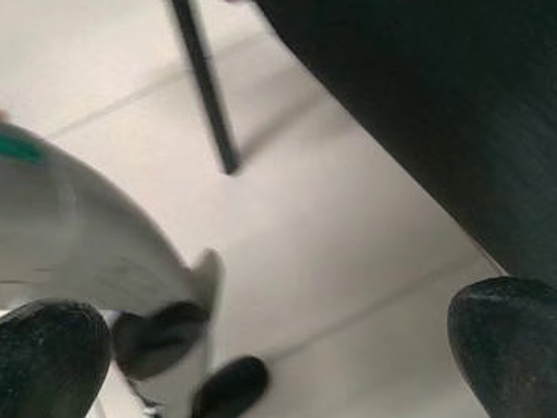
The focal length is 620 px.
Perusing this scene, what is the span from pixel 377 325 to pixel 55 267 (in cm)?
54.8

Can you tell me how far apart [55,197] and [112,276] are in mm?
82

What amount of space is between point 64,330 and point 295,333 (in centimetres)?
73.0

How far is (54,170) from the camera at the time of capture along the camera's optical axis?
323 millimetres

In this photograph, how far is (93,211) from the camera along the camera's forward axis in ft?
1.146

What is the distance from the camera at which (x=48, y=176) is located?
31.6 centimetres

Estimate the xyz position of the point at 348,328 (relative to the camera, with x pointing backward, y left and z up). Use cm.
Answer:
(-80.5, -9.1, -15.6)

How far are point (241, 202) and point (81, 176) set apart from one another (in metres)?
0.549

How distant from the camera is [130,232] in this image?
38.6 centimetres

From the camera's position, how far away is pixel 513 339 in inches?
3.50

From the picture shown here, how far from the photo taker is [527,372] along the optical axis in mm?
85

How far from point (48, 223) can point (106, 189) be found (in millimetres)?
56

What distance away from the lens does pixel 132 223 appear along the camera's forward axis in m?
0.388

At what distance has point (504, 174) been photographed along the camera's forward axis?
168 mm

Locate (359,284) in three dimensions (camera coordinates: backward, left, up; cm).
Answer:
(-83.3, -10.7, -10.2)

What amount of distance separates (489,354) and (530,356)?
10 mm

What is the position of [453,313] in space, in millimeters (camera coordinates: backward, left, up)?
(-107, -30, -18)

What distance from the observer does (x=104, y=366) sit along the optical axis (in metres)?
0.101
